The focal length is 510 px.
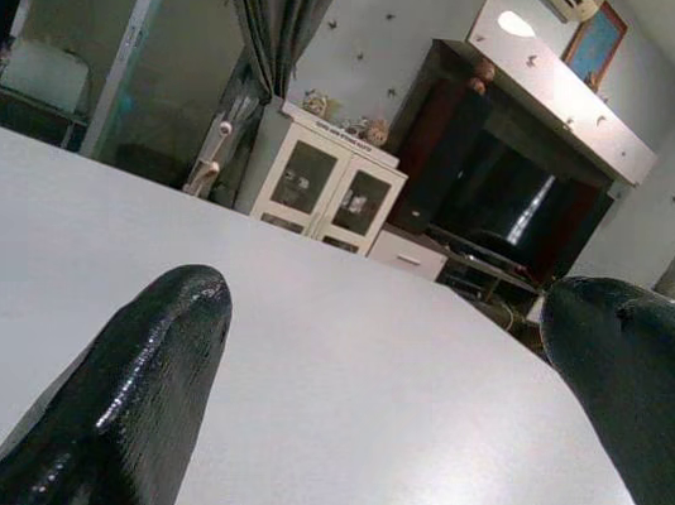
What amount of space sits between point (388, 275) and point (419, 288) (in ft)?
0.22

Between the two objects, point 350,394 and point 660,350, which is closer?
point 660,350

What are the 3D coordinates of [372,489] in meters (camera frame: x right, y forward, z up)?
(0.021, 0.297, -0.138)

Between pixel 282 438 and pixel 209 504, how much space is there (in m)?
0.08

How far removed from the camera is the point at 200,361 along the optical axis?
0.289 feet

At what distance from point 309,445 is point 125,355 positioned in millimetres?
263

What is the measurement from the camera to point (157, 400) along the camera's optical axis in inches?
2.72

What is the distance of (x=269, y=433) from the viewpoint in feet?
0.99

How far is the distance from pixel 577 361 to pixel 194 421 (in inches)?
2.71

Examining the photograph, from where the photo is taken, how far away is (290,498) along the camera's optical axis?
25.7 centimetres

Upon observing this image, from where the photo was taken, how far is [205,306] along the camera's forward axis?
0.09 m

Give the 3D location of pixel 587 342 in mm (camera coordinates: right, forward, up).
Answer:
(43, 87, -16)

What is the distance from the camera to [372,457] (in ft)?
1.08

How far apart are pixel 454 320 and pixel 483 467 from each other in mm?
429

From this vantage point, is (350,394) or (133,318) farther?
(350,394)

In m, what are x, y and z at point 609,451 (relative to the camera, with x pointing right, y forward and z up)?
(0.047, 0.087, -0.034)

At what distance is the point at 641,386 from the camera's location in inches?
2.98

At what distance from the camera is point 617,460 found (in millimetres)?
85

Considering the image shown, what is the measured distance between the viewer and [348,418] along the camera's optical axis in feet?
1.19

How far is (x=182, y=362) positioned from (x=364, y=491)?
248mm
